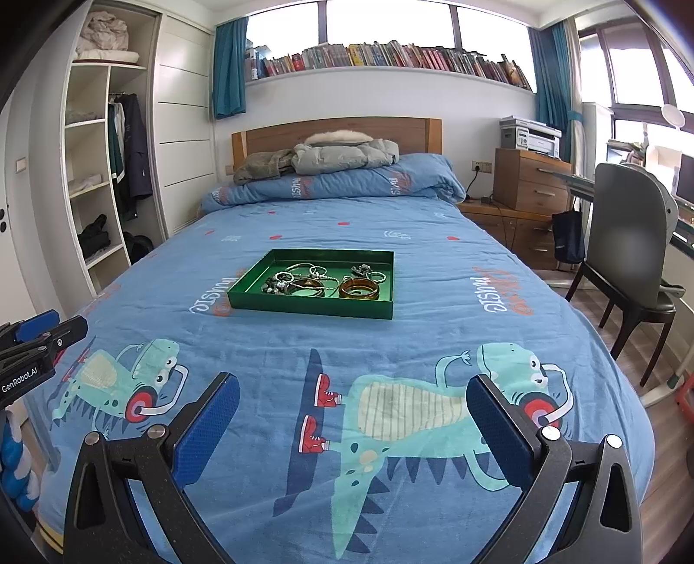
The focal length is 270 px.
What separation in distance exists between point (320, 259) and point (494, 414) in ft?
1.902

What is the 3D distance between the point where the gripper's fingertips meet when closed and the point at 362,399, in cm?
19.3

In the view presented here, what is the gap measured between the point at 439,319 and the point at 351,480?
29.1 centimetres

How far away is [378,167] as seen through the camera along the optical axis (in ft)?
4.550

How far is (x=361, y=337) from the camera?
392 millimetres

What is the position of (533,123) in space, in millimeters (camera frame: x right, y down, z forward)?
(1242, -1188, 1239)

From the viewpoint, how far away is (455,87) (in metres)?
1.424

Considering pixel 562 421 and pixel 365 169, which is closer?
pixel 562 421

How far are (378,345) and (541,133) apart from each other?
6.476ft

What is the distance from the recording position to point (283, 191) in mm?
1391

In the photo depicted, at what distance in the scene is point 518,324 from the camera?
0.392 meters

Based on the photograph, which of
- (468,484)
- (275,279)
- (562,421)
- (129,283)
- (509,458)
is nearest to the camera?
(509,458)

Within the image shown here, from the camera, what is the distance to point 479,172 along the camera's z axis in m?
1.744

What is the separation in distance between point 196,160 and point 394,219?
162.6cm

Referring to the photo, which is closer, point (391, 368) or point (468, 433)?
point (468, 433)

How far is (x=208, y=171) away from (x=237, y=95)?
661 mm

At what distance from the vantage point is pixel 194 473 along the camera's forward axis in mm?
62

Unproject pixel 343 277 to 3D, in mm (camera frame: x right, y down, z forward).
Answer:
(-22, -38, 562)

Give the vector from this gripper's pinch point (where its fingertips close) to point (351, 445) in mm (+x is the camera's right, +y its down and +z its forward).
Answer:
(-4, 119, 120)

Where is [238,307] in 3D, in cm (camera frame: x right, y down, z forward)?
(-21.5, 2.2, 46.6)

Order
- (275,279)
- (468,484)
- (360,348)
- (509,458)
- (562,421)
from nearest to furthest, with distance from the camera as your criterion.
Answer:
(509,458) → (468,484) → (562,421) → (360,348) → (275,279)

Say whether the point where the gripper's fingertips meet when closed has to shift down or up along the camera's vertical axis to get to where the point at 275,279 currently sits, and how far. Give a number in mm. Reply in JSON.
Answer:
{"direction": "up", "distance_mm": 72}

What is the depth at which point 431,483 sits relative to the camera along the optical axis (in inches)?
8.11

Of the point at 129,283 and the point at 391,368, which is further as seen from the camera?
the point at 129,283

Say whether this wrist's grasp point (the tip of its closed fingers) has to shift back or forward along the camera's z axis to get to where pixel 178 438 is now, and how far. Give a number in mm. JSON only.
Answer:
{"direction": "back", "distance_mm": 68}

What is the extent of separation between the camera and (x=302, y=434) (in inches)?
10.22

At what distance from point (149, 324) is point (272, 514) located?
44.7 centimetres
